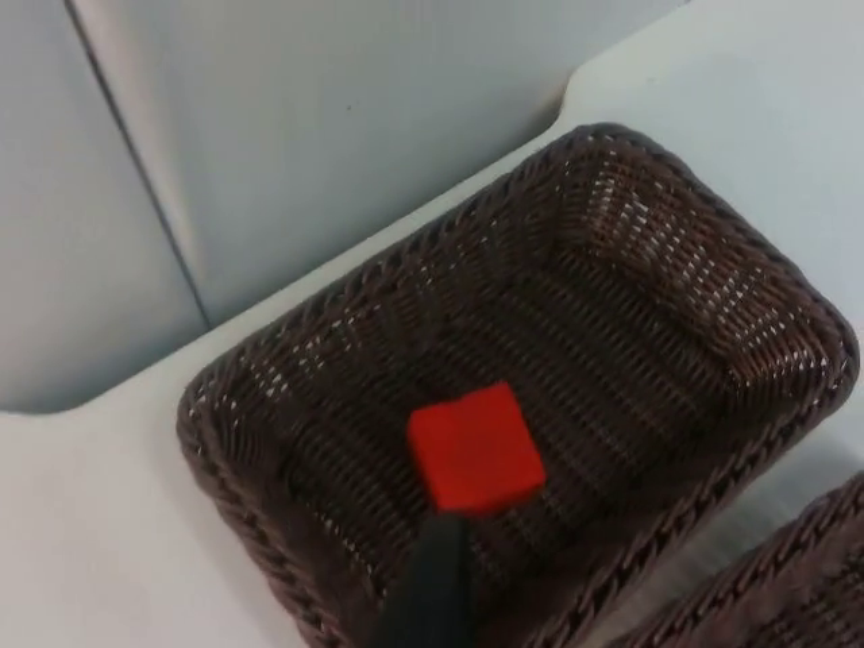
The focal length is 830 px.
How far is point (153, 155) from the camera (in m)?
0.37
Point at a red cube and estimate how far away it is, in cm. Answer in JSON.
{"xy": [475, 451], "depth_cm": 36.6}
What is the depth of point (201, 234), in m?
0.43
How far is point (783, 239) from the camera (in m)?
0.51
